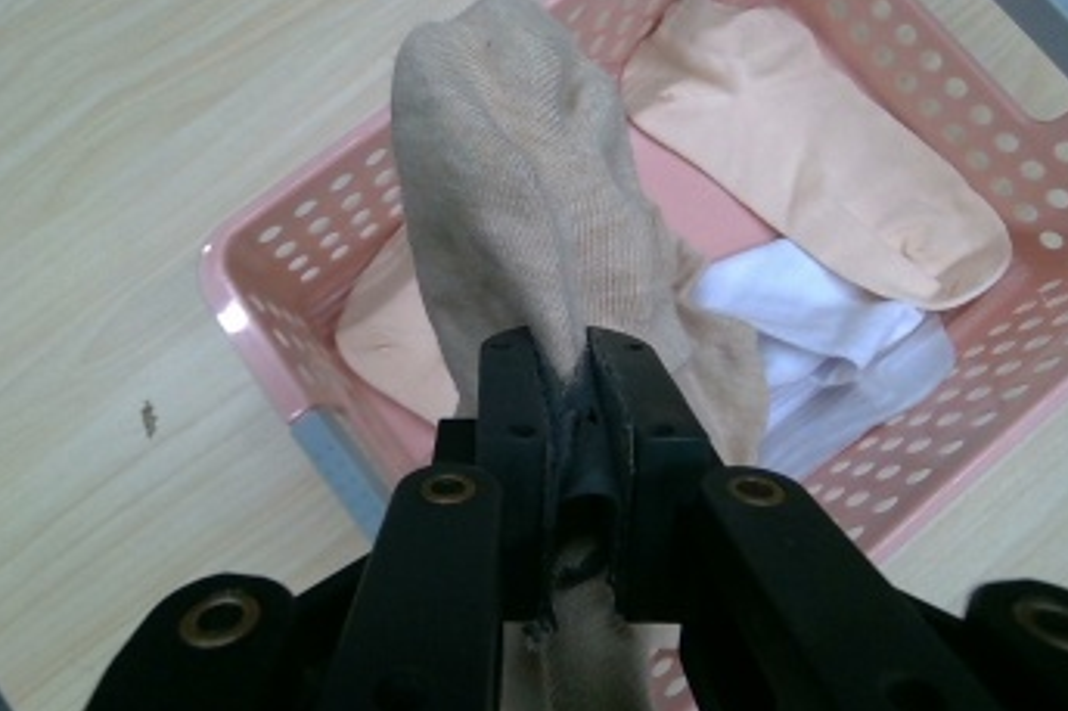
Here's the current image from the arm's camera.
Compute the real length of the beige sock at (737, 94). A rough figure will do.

About 18 cm.

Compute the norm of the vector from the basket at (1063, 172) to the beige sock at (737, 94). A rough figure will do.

About 13 cm.

